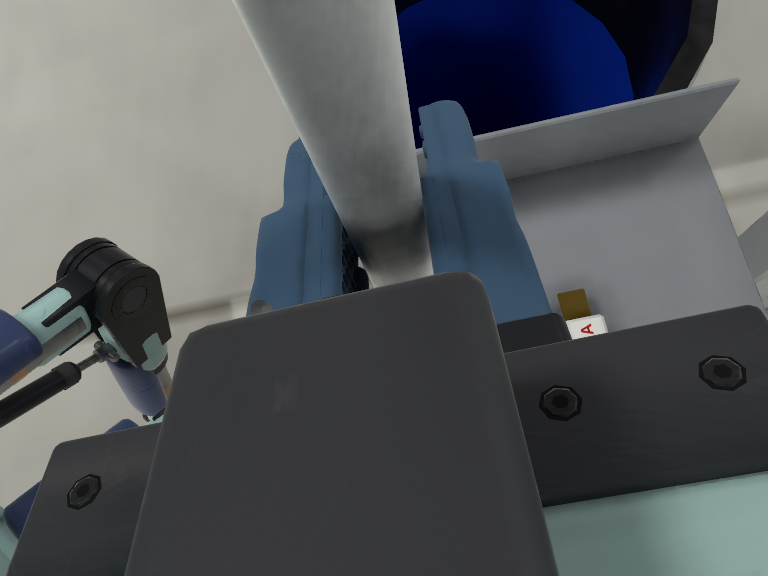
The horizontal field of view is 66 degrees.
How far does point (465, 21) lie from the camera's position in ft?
2.65

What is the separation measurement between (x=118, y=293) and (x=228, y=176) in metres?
0.55

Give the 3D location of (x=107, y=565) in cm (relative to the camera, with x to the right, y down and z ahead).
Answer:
(-3.2, 3.2, 6.9)

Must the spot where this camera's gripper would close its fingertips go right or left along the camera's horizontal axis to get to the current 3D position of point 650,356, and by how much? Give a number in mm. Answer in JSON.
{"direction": "right", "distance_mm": 31}

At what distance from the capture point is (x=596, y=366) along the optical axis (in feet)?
0.23

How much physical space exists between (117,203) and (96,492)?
1.22 metres

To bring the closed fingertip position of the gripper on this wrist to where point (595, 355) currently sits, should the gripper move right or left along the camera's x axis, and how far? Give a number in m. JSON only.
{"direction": "right", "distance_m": 0.025}

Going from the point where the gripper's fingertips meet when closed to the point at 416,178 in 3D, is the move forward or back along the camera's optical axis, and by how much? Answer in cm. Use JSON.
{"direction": "back", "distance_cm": 4.5}

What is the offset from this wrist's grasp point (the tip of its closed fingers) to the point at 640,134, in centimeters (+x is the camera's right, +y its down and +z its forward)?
(17.4, -7.2, 24.9)

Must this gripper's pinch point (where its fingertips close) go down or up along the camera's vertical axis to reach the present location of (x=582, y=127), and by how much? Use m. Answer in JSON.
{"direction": "up", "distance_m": 0.071}

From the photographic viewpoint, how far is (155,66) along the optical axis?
49.38 inches

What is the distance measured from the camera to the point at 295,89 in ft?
0.24

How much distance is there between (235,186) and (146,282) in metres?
0.49

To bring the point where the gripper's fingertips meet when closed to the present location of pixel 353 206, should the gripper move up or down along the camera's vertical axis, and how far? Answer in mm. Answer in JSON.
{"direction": "down", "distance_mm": 18}

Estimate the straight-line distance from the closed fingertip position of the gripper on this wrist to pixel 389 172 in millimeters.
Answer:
61

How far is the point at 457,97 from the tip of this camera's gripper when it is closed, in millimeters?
858

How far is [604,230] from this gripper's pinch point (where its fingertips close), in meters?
0.30

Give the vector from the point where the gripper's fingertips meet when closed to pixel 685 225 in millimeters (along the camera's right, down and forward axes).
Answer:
(207, -11, 253)

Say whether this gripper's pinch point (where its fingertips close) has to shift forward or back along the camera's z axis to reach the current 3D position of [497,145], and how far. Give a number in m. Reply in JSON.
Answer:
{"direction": "forward", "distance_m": 0.228}

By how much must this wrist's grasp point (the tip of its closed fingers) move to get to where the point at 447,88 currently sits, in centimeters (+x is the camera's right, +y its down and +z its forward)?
(9.9, -28.0, 77.5)
